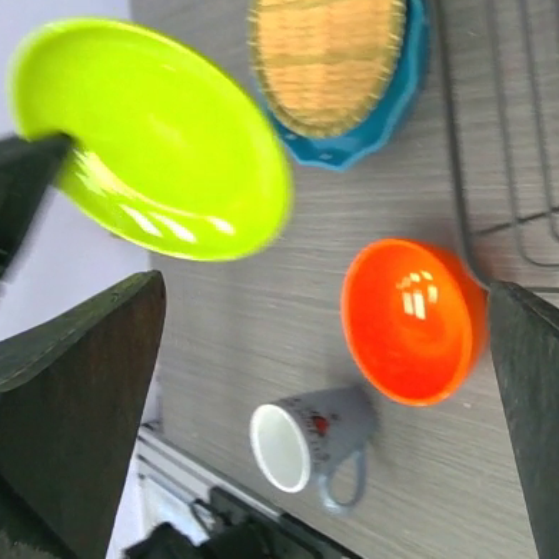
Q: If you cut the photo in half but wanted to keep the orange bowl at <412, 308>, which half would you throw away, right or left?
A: left
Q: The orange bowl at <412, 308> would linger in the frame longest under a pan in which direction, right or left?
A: right
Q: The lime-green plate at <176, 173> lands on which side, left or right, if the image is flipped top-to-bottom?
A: left
